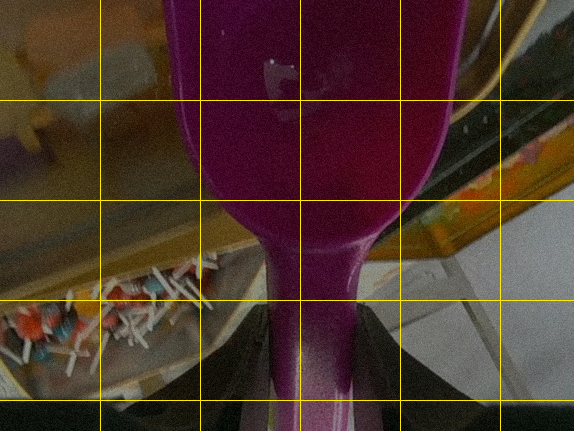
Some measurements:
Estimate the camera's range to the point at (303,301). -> 0.116 meters.
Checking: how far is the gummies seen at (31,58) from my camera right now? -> 0.129 meters.
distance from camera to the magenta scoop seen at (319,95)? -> 0.112 meters.
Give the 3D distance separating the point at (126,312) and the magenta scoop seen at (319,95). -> 0.243 meters.
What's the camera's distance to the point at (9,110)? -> 0.142 meters.
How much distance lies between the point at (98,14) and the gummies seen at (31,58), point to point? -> 0.021 meters.
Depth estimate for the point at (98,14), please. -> 0.125 meters.
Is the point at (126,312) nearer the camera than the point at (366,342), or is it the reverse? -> The point at (366,342).
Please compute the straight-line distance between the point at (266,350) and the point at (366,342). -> 0.022 meters.
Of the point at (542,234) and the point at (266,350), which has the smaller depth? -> The point at (266,350).
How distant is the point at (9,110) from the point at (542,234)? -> 0.572 meters.
